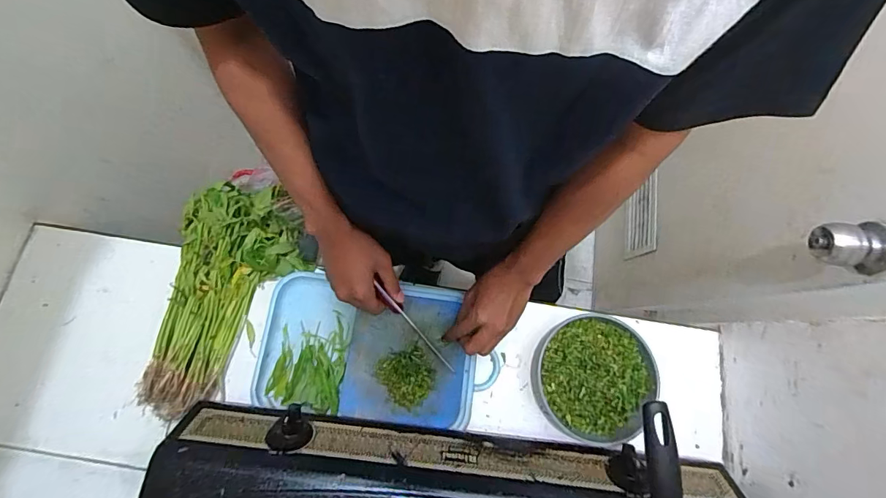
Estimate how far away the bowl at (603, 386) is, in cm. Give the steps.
Edges: (595, 314), (595, 442)
Physical size ≈ 17.9 cm
Apparent size = 442 - 314 = 128 px
Focal length ≈ 430 px
Distance from the camera = focal length · physical size / apparent size = 430 · 17.9 / 128 = 60.1 cm
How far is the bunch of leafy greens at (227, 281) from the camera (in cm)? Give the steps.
Edges: (233, 179), (170, 420)
Physical size ≈ 37.0 cm
Apparent size = √((233 - 170)² + (420 - 179)²) = 249 px
Distance from the camera = focal length · physical size / apparent size = 430 · 37.0 / 249 = 63.9 cm
